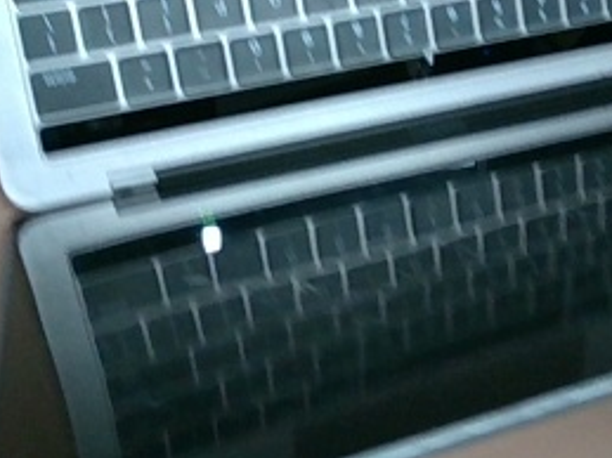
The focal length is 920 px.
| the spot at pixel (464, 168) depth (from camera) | 273 mm |
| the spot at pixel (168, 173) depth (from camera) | 315 mm |
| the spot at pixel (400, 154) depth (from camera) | 307 mm |
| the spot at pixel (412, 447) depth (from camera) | 126 mm |
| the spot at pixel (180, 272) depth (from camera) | 219 mm |
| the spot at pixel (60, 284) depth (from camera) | 225 mm |
